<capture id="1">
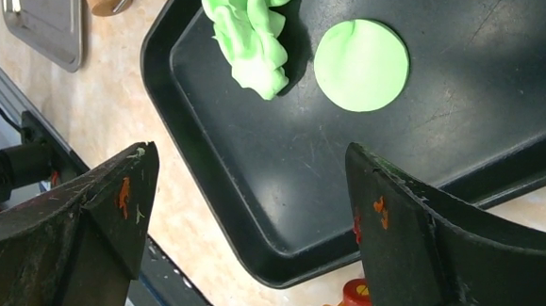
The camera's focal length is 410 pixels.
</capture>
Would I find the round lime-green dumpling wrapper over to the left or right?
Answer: right
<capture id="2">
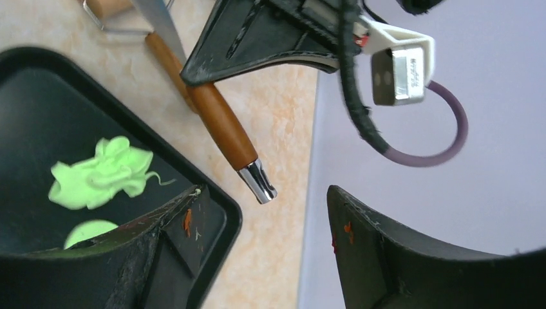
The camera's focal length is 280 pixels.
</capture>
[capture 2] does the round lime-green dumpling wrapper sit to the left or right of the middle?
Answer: left
